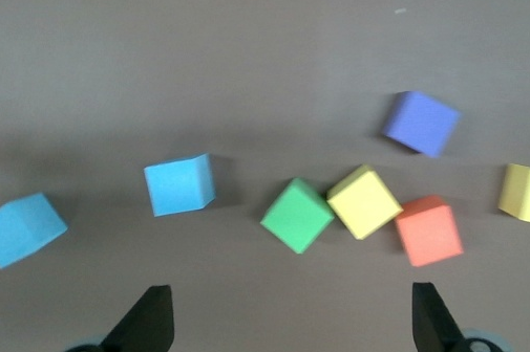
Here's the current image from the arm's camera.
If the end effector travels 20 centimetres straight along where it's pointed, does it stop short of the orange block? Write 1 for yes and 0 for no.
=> 1
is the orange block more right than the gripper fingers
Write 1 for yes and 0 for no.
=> 1
